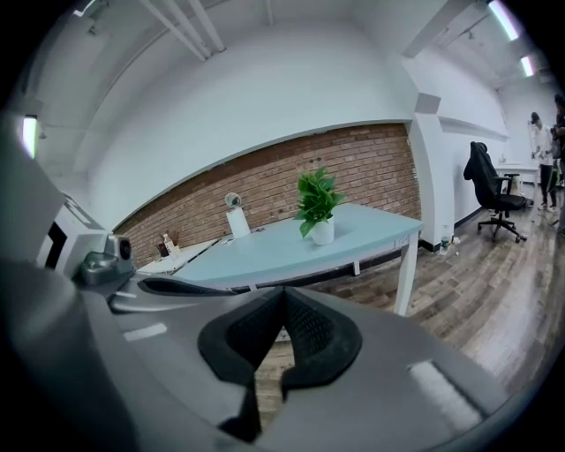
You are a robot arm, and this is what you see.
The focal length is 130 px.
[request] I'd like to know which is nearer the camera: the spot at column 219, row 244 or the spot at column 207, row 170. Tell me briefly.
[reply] The spot at column 219, row 244 is the nearer one.
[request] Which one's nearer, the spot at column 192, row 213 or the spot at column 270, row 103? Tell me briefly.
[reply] It looks like the spot at column 270, row 103 is nearer.
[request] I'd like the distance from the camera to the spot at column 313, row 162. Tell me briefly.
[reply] Roughly 1.075 m from the viewpoint.
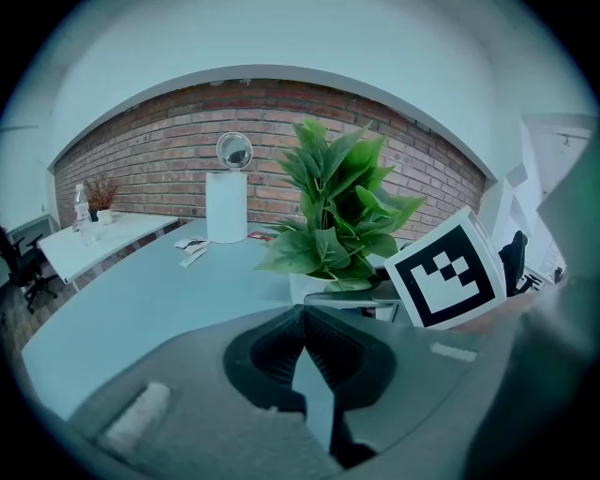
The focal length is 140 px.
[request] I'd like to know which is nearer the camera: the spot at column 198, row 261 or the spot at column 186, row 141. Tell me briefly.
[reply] The spot at column 198, row 261 is the nearer one.
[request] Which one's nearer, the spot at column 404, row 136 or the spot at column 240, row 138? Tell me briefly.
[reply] It looks like the spot at column 240, row 138 is nearer.
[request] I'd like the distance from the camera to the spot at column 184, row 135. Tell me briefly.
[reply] Roughly 0.471 m from the viewpoint.
